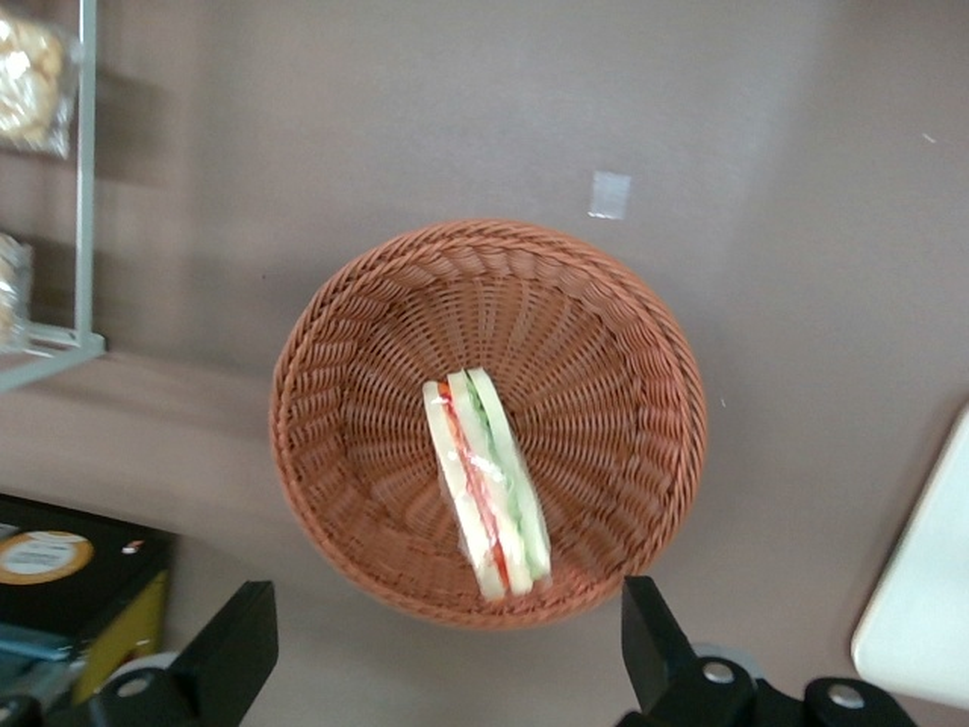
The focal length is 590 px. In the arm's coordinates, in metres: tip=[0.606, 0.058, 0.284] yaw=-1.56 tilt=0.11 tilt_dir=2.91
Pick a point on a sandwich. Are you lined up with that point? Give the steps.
Sandwich: pixel (485, 483)
Where the gripper would land: (479, 344)
Error right in the picture ≈ 0.004 m
Error up in the picture ≈ -0.074 m
Picture right, in the arm's axes = (cos(yaw), sin(yaw)) = (cos(-1.56), sin(-1.56)) = (0.011, -1.000)
Picture up, in the arm's axes = (-sin(yaw), cos(yaw)) = (1.000, 0.011)
Move = error right * picture right + error up * picture up = 0.004 * (0.011, -1.000) + (-0.074) * (1.000, 0.011) = (-0.074, -0.005) m
Goal = tip + move = (0.606, 0.058) + (-0.074, -0.005) = (0.532, 0.053) m
Distance to move = sqrt((-0.074)^2 + (-0.005)^2) = 0.074 m
Lined up (within 0.02 m)? 0.074 >= 0.02, so no
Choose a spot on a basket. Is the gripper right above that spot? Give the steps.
Basket: pixel (583, 409)
Where the gripper would land: (479, 344)
Error right in the picture ≈ 0.075 m
Error up in the picture ≈ -0.050 m
Picture right, in the arm's axes = (cos(yaw), sin(yaw)) = (cos(-1.56), sin(-1.56)) = (0.011, -1.000)
Picture up, in the arm's axes = (-sin(yaw), cos(yaw)) = (1.000, 0.011)
Move = error right * picture right + error up * picture up = 0.075 * (0.011, -1.000) + (-0.050) * (1.000, 0.011) = (-0.049, -0.076) m
Goal = tip + move = (0.606, 0.058) + (-0.049, -0.076) = (0.557, -0.018) m
Distance to move = sqrt((-0.049)^2 + (-0.076)^2) = 0.090 m
Lined up (within 0.02 m)? 0.090 >= 0.02, so no
